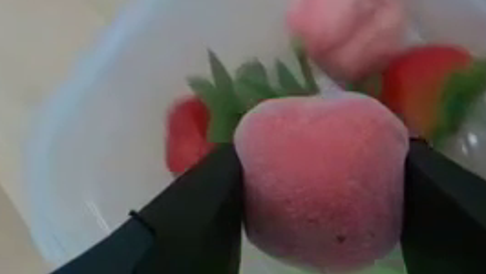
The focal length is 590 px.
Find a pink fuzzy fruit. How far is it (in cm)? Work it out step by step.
Position in the image: (320, 145)
Opposite edges: (317, 97), (333, 273)
Apparent size = sqrt((333 - 317)^2 + (273 - 97)^2) = 177 px
Actual size ≈ 2.9 cm
Distance = focal length * actual size / apparent size = 590 * 2.9 / 177 = 9.7 cm
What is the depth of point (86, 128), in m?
0.211
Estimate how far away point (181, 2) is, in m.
0.203
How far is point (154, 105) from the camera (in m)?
0.201
